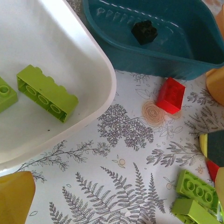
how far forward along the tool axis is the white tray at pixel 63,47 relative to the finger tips Close to 17.4 centimetres.
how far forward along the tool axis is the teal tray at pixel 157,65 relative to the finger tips Close to 19.2 centimetres.
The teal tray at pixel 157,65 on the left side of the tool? no
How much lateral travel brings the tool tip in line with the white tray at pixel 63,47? 7.6 centimetres to the left or so.
